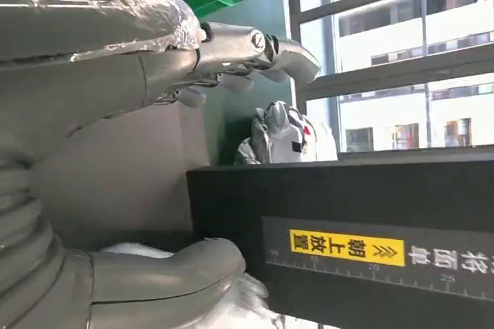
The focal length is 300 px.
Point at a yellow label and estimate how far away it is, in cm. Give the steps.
Position in the image: (379, 250)
Endpoints: (290, 239), (404, 253)
Size in the image = sqrt((404 - 290)^2 + (253 - 239)^2) = 115 px
Actual size: about 9.4 cm
Distance = focal length * actual size / size in the image = 300 * 9.4 / 115 = 24.5 cm
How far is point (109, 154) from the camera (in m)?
0.261
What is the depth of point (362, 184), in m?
0.239
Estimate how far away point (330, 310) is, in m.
0.270
